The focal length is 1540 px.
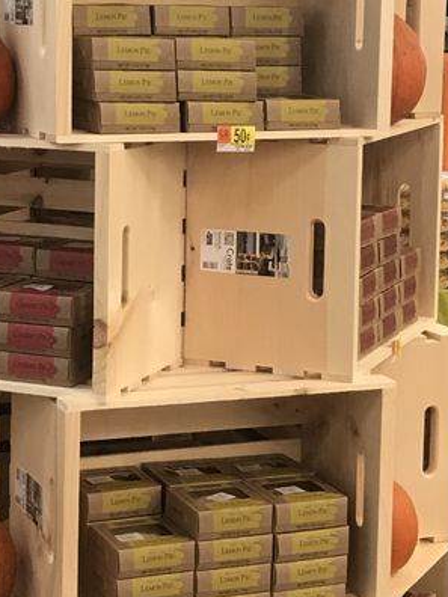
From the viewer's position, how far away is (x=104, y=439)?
2.79 m

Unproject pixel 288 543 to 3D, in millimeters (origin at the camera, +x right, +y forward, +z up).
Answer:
(109, 2642, -416)

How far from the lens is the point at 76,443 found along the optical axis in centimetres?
247

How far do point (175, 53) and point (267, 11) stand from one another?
0.71 feet

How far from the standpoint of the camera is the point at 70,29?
240cm

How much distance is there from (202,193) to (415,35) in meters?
0.62

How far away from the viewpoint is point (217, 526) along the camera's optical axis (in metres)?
2.58

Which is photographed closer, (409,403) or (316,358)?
(316,358)

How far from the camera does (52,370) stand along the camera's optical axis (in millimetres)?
2538

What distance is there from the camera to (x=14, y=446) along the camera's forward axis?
107 inches

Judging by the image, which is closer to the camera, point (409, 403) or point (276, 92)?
point (276, 92)

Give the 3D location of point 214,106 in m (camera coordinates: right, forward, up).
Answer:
(-0.01, 2.52, 0.32)

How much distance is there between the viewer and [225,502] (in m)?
2.63

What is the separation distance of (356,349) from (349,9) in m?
0.58

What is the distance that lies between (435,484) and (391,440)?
1.70 ft

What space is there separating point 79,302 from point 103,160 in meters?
0.27

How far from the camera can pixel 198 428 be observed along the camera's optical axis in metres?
2.83

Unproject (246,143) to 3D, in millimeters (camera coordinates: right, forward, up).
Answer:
(37, 2507, 252)

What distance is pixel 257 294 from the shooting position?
2.68 meters

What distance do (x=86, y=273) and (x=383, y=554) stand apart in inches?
28.2
